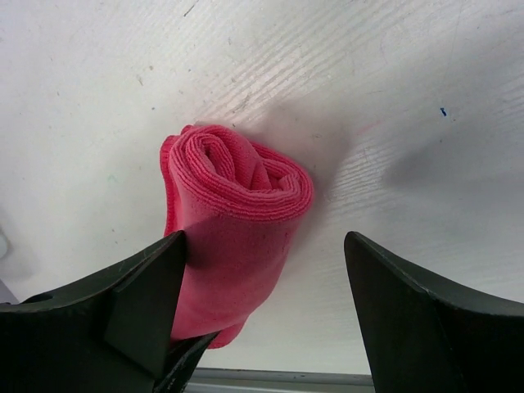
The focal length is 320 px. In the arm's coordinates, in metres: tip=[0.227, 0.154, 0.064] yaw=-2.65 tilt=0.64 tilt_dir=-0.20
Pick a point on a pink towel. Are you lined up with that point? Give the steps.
Pink towel: pixel (239, 196)
Going straight down, the gripper lands at: (265, 240)
Gap right in the image ≈ -0.007 m
Gap up in the image ≈ 0.024 m
Image right, in the arm's axes = (cos(yaw), sin(yaw)) = (cos(-2.65), sin(-2.65)) = (-0.882, -0.472)
Image up, in the arm's axes = (-sin(yaw), cos(yaw)) = (0.472, -0.882)
Move = gap right × image right + gap up × image up = -0.007 × (-0.882, -0.472) + 0.024 × (0.472, -0.882) = (0.018, -0.018) m
New position = tip + move = (0.227, 0.154) + (0.018, -0.018) = (0.245, 0.136) m
Distance to move = √(0.018² + (-0.018)²) = 0.025 m
Lined up (within 0.02 m)? 0.025 ≥ 0.02, so no
